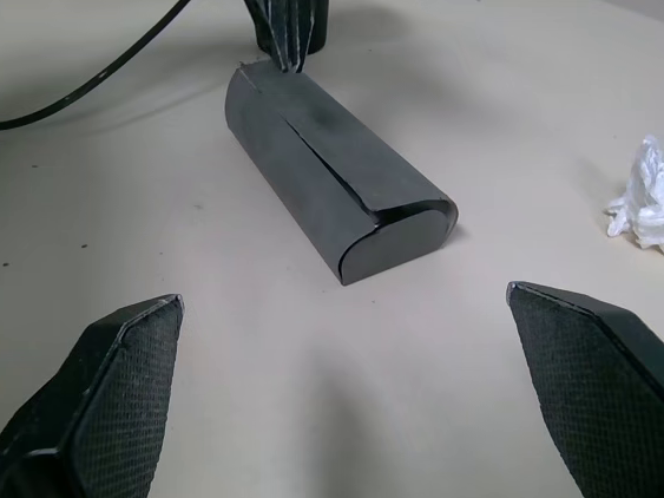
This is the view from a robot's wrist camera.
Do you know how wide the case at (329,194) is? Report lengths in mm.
Around 61mm across.
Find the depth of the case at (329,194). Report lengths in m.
The camera is 0.21m from the case at (329,194).
